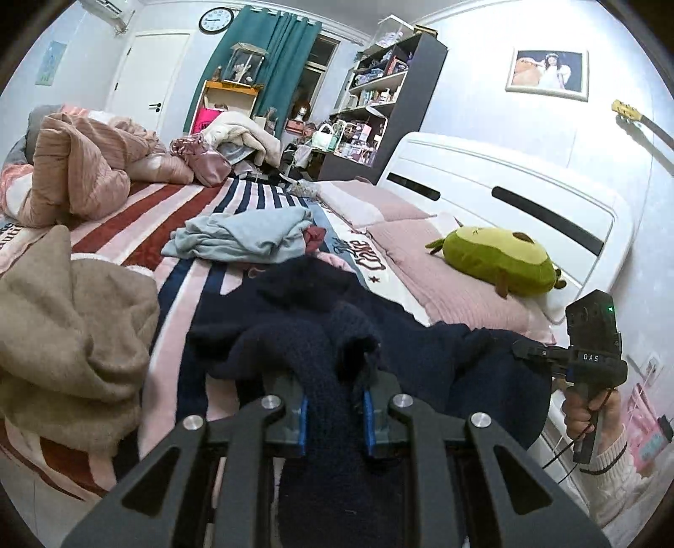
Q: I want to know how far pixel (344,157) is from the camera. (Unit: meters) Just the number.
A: 1.568
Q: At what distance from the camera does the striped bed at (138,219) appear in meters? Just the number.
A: 0.519
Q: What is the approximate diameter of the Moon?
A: The Moon has a diameter of approximately 3,474 kilometres.
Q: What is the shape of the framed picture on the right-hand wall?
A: The framed picture is rectangular.
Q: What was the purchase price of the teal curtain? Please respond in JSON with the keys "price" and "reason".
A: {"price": null, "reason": "The price of the curtain cannot be determined from the photo."}
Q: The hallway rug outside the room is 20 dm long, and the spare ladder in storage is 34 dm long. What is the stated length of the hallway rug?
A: 20 dm
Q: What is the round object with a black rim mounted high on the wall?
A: A wall clock
